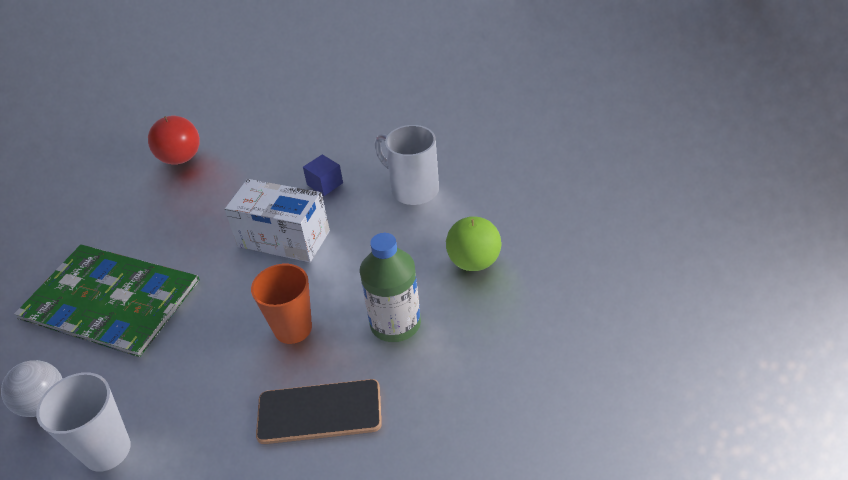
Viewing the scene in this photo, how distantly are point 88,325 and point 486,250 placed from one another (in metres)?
0.533

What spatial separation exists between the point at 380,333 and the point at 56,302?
1.491 ft

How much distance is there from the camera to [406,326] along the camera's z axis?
0.959 metres

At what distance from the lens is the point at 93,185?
1.241 metres

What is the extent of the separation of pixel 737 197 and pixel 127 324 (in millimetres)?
868

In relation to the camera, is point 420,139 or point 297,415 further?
point 420,139

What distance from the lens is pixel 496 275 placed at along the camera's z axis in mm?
1042

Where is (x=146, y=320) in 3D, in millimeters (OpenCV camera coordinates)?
(-366, 106, 1015)

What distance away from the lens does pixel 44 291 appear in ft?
3.497

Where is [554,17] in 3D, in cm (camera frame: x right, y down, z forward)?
(25.7, -43.7, 151.5)

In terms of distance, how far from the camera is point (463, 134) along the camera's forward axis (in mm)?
1269

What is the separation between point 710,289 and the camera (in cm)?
99.9

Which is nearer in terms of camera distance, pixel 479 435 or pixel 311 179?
pixel 479 435

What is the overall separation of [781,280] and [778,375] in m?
0.155

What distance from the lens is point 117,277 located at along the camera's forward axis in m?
1.075

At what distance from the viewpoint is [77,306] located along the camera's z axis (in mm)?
1042

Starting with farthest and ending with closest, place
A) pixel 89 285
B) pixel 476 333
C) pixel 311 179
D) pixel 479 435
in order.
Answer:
1. pixel 311 179
2. pixel 89 285
3. pixel 476 333
4. pixel 479 435
